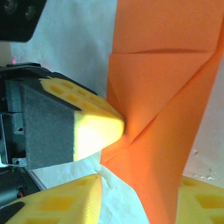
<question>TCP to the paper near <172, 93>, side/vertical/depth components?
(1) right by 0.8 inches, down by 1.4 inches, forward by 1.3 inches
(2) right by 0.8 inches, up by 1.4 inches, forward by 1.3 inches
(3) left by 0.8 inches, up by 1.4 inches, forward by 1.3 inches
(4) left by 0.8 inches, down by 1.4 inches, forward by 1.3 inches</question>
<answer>(2)</answer>
